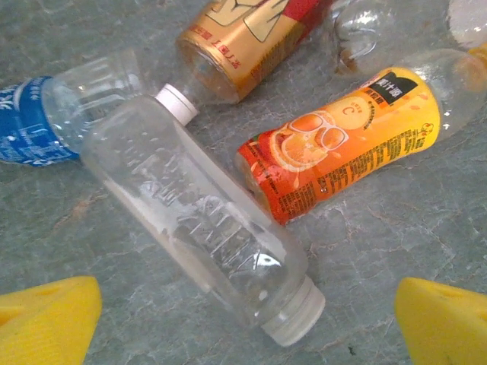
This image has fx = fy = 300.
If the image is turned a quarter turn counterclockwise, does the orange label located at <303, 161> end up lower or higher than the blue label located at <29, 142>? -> Higher.
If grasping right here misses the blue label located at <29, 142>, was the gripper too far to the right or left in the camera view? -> Right.
